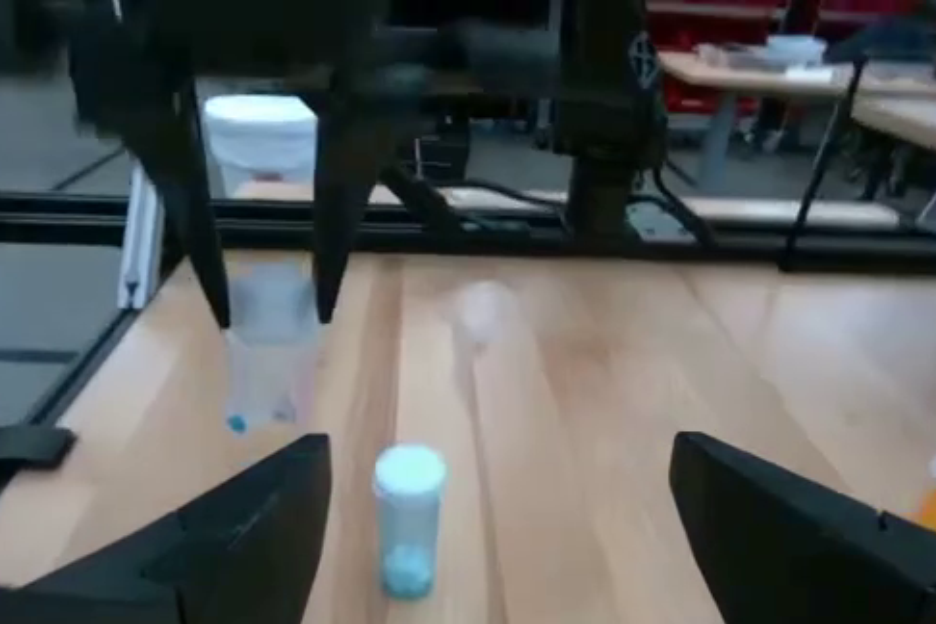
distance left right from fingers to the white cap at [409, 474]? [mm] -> 22 millimeters to the left
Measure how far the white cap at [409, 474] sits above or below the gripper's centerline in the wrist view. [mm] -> 65 millimeters down
